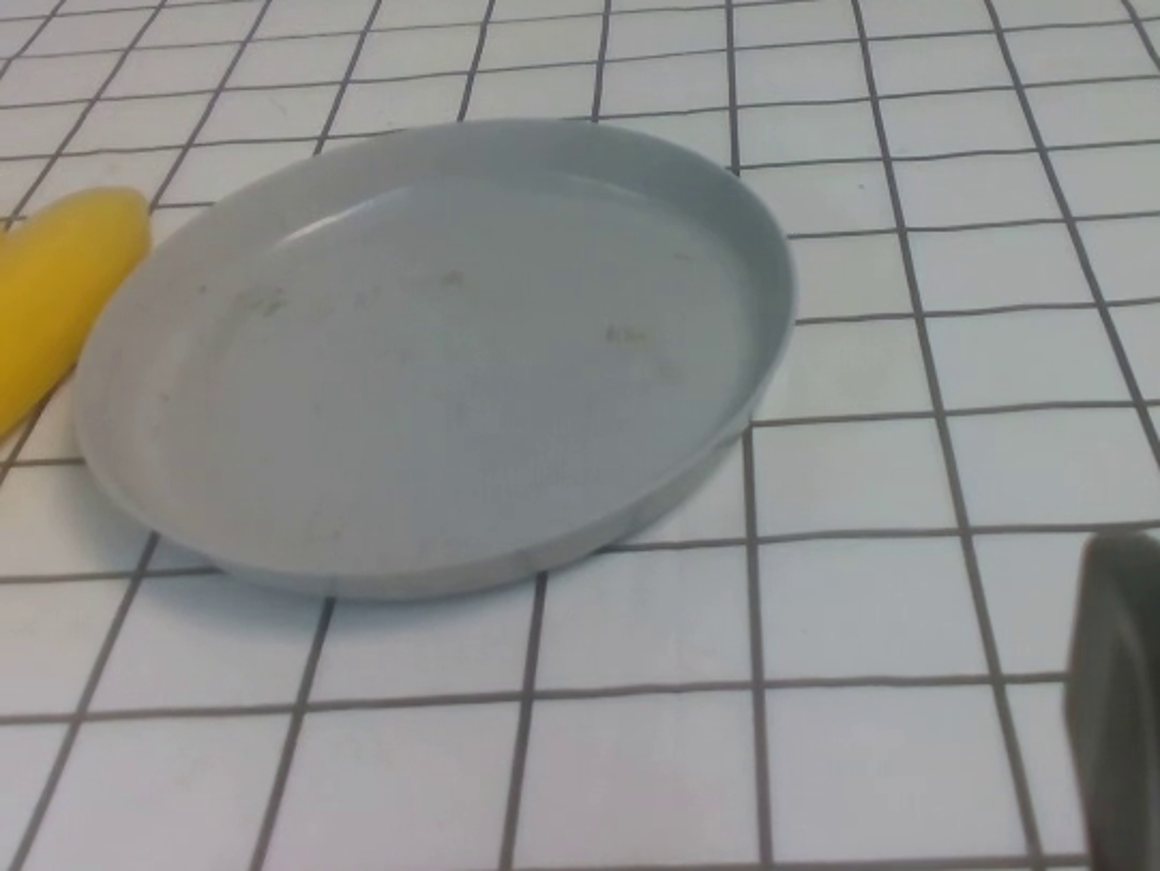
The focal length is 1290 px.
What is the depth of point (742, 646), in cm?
26.4
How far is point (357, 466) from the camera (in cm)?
30.9
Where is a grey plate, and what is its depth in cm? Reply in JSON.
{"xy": [429, 352], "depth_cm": 33.8}
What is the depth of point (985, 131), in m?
0.403
